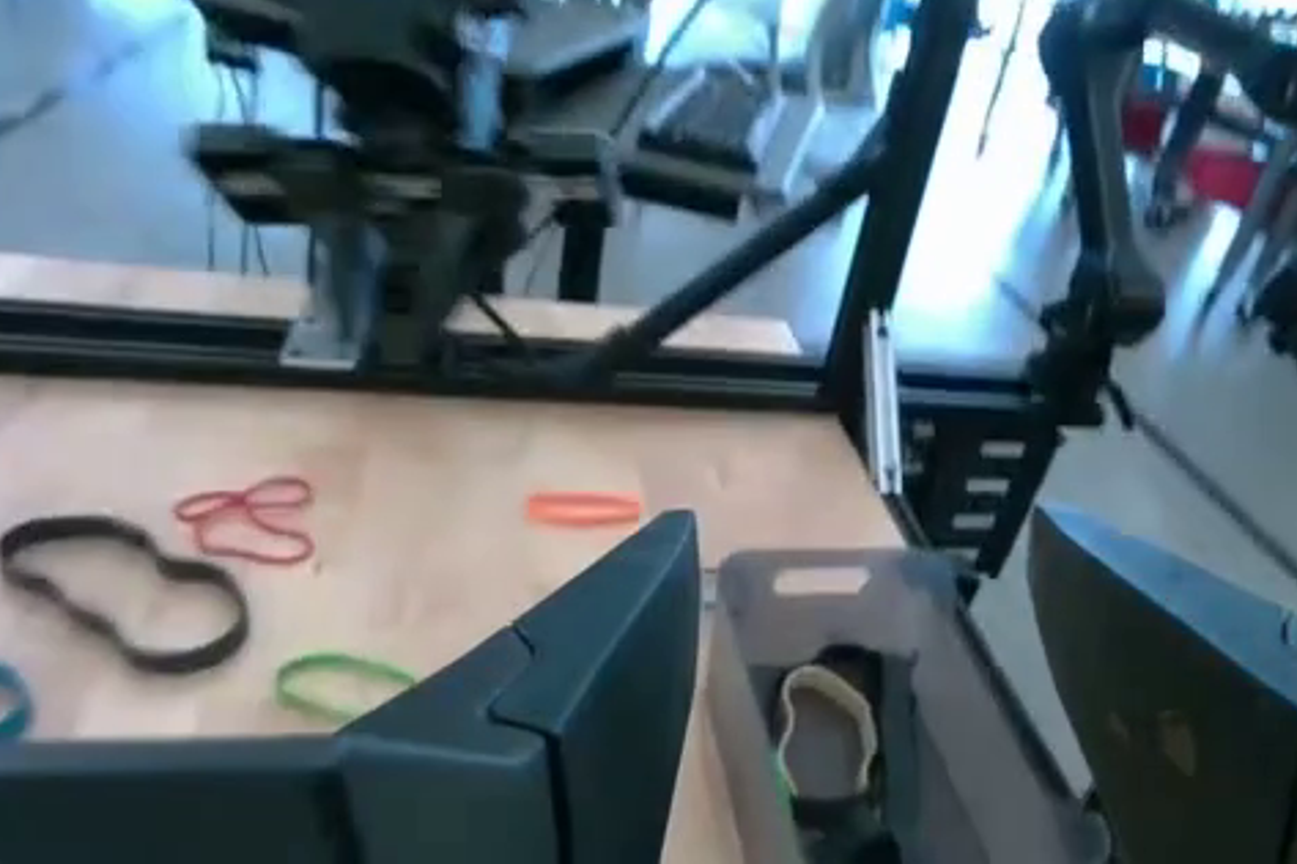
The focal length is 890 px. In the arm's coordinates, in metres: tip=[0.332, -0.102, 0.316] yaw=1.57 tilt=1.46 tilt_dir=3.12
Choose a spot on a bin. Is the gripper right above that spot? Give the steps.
Bin: at (840, 634)
Spot straight below the gripper: below the image
Gap right in the image ≈ 0.088 m
Gap up in the image ≈ 0.308 m
Image right, in the arm's axes = (cos(yaw), sin(yaw)) = (cos(1.57), sin(1.57)) = (0.001, 1.000)
Image up, in the arm's axes = (-sin(yaw), cos(yaw)) = (-1.000, 0.001)
Move = gap right × image right + gap up × image up = 0.088 × (0.001, 1.000) + 0.308 × (-1.000, 0.001) = (-0.308, 0.088) m
Goal = tip + move = (0.332, -0.102) + (-0.308, 0.088) = (0.024, -0.014) m
Distance to move = √((-0.308)² + 0.088²) = 0.320 m
Lined up (within 0.02 m)? 0.320 ≥ 0.02, so no
